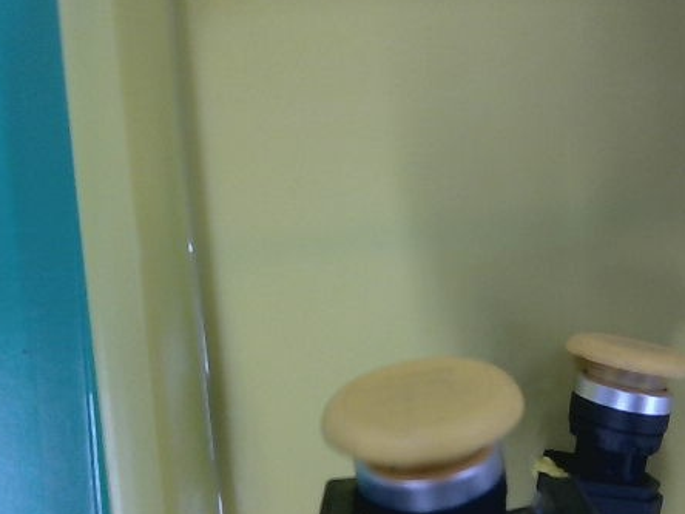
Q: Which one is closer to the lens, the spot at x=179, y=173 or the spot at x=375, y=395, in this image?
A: The spot at x=375, y=395
